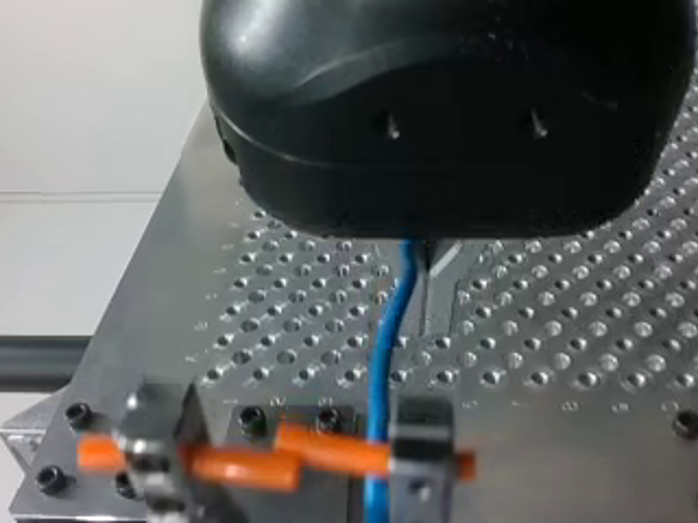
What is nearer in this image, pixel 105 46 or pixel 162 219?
pixel 162 219

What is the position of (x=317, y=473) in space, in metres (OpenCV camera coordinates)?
(-0.012, 0.079, 0.246)

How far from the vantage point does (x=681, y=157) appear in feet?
1.34

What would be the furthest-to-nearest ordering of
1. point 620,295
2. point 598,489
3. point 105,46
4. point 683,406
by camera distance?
point 105,46
point 620,295
point 683,406
point 598,489

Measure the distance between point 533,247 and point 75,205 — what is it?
1531mm

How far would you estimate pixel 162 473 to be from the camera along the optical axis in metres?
0.07

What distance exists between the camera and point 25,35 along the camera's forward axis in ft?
4.59

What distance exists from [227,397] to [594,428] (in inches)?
5.90

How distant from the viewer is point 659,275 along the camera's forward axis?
330mm

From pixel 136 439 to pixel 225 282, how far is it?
0.28m

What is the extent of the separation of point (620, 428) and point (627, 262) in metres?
0.11

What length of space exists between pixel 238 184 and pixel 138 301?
0.11 metres

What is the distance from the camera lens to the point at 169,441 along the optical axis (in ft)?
0.20

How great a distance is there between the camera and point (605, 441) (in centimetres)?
25.4

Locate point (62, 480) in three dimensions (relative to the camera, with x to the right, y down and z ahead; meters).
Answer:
(-0.107, 0.082, 0.252)

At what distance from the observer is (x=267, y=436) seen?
10.22 inches

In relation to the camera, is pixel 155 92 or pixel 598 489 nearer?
pixel 598 489

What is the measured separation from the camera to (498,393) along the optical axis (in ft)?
0.90

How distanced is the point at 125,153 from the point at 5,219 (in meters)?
0.34

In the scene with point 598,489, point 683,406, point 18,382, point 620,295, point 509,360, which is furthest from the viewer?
point 18,382

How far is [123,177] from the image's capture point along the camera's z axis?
1.62m

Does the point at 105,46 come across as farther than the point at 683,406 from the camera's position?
Yes

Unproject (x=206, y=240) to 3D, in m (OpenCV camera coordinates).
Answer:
(-0.079, -0.011, 0.368)
